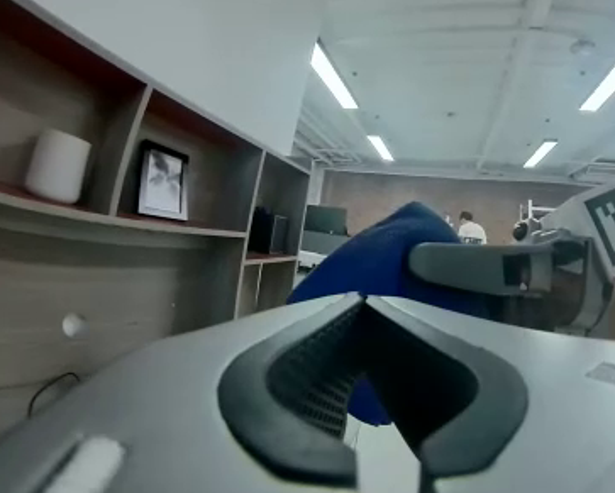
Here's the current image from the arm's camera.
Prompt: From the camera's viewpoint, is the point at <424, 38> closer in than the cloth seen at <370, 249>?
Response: No.

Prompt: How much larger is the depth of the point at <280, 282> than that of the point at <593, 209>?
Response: 2.5 ft.

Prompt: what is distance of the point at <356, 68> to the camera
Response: 7.9 ft.

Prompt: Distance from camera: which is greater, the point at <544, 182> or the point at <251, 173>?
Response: The point at <544, 182>.

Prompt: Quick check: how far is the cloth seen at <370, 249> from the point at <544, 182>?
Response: 19.9 ft.

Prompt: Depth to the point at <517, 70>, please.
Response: 5.1 ft.

